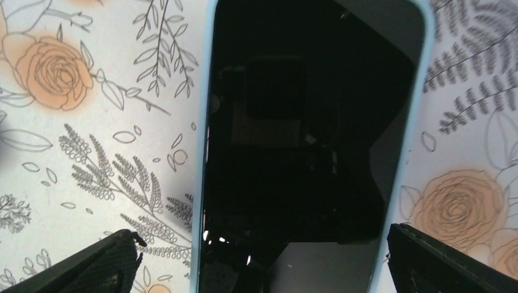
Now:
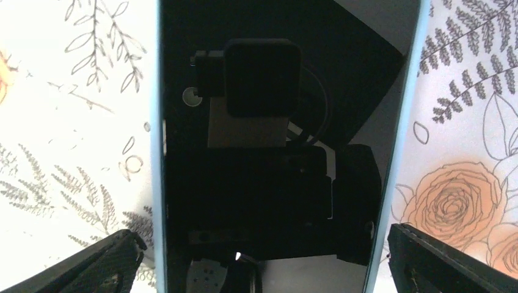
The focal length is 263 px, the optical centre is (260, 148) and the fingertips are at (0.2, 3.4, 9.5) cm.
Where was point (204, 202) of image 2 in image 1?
[236, 193]
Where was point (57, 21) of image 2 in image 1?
[131, 39]
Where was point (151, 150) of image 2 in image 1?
[196, 146]
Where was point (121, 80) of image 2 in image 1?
[176, 87]
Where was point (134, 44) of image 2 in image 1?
[189, 58]
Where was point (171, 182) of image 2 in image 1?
[210, 174]
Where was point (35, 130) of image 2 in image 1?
[104, 125]
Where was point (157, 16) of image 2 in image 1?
[209, 37]
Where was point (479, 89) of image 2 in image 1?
[482, 105]
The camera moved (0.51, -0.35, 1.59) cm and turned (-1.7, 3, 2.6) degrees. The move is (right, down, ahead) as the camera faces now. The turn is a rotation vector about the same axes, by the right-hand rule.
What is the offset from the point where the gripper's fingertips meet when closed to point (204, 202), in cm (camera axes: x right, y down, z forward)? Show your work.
Same point in image 1: (236, 193)
Lens distortion: small
Without the rotation = (236, 193) rotated by (1.7, -3, -2.6) degrees = (224, 187)
Shift in x = 224 − 204 = 20 px
Pixels from centre = 224 − 260 = -36 px
Depth = (focal length × move right − pixels from centre × move ahead) ÷ shift = (263 × 0.51 − (-36) × 1.59) ÷ 20 = (134.13 − (-57.24)) ÷ 20 = 191.37 ÷ 20 = 9.6 cm
Right of the camera = (x − centre x) × depth ÷ focal length = (204 − 260) × 9.6 ÷ 263 = -2.0 cm
Down from the camera = (y − centre y) × depth ÷ focal length = (202 − 148) × 9.6 ÷ 263 = 2.0 cm
From the fingertips = (right, down, depth) − fingertips = (-2.0, 2.0, 9.6) − (0.2, 3.4, 9.5) = (-2.2, -1.4, 0.1) cm
Would closing now pinch that exact spot? maybe
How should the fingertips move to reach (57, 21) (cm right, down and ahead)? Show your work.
Same point in image 1: (131, 39)
Lens distortion: small
Without the rotation = (131, 39) rotated by (1.7, -3, -2.6) degrees = (106, 33)
Shift in x = 106 − 57 = 49 px
Pixels from centre = 106 − 260 = -154 px
Depth = (focal length × move right − pixels from centre × move ahead) ÷ shift = (263 × 0.51 − (-154) × 1.59) ÷ 49 = (134.13 − (-244.86)) ÷ 49 = 378.99 ÷ 49 = 7.7 cm
Right of the camera = (x − centre x) × depth ÷ focal length = (57 − 260) × 7.7 ÷ 263 = -5.9 cm
Down from the camera = (y − centre y) × depth ÷ focal length = (21 − 148) × 7.7 ÷ 263 = -3.7 cm
From the fingertips = (right, down, depth) − fingertips = (-5.9, -3.7, 7.7) − (0.2, 3.4, 9.5) = (-6.1, -7.1, -1.8) cm
Would closing now pinch that exact spot? no
